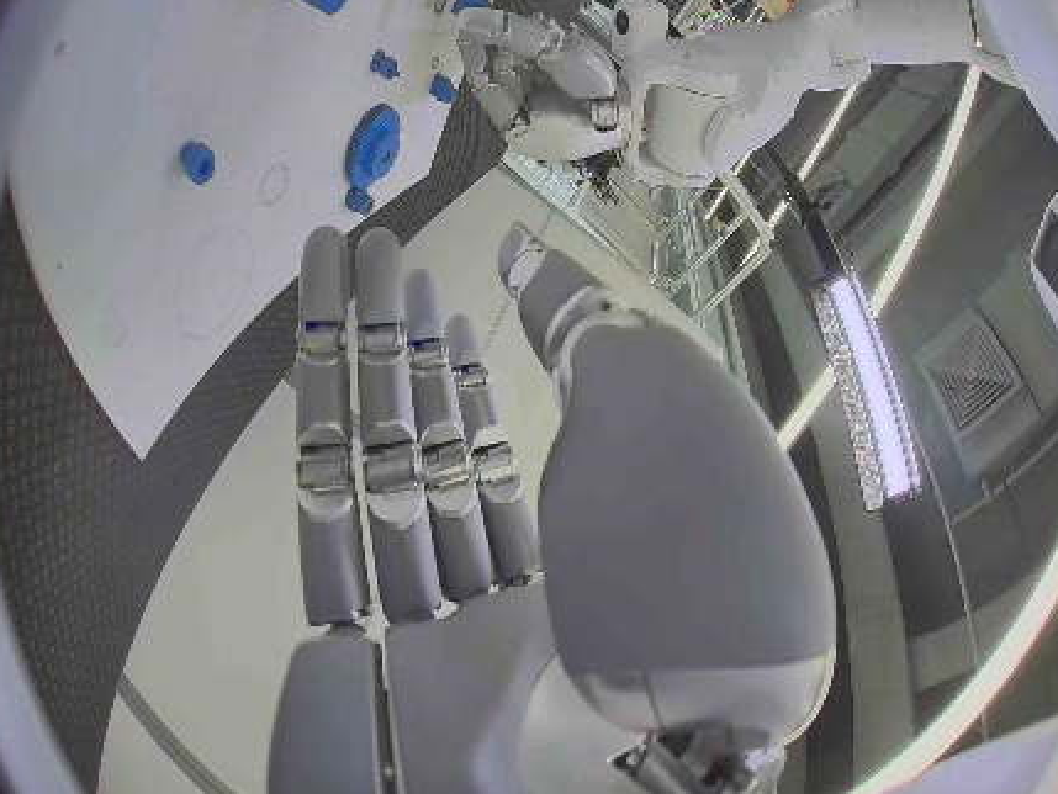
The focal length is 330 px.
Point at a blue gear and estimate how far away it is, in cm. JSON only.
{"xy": [381, 141], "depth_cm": 22.6}
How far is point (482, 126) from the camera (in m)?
0.493
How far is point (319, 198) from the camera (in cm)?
21.2
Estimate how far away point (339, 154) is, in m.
0.205
